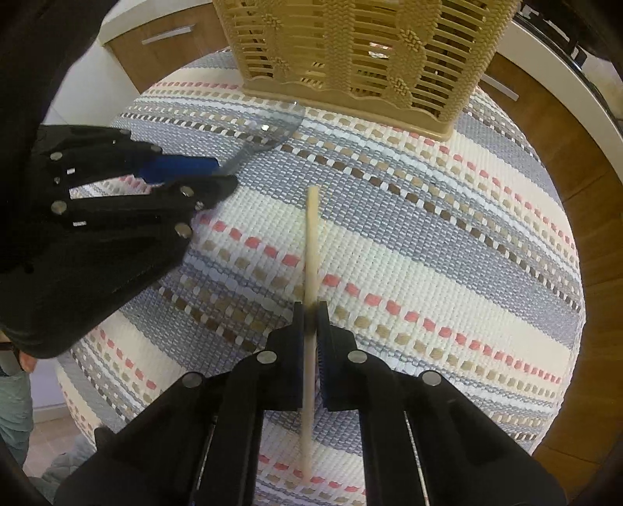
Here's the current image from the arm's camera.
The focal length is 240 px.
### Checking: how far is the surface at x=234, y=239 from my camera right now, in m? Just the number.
0.146

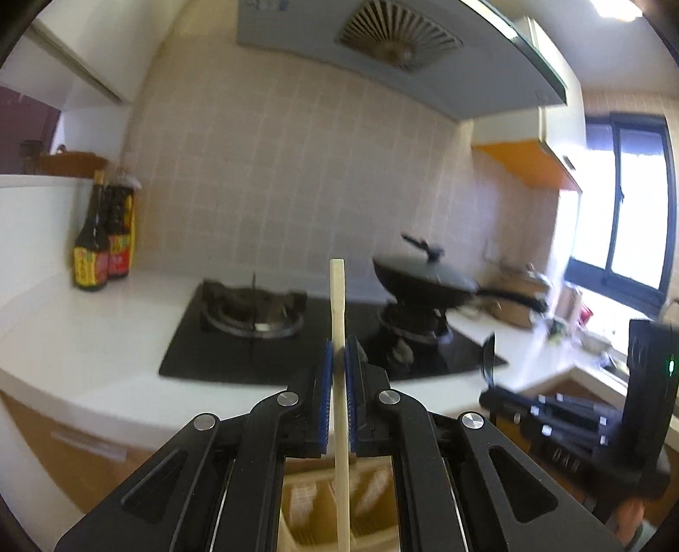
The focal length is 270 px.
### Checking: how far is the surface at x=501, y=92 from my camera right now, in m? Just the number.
0.580

